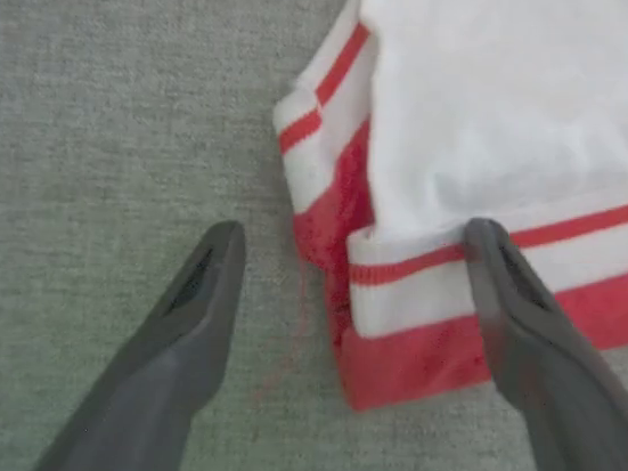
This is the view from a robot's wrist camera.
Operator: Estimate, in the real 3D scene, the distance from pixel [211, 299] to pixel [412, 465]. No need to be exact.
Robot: 6 centimetres
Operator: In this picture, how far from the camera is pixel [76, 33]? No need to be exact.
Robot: 11 centimetres
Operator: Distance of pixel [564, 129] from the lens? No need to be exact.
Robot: 12 centimetres
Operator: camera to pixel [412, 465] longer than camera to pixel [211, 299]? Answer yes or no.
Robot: yes
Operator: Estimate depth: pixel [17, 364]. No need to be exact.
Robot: 11 centimetres
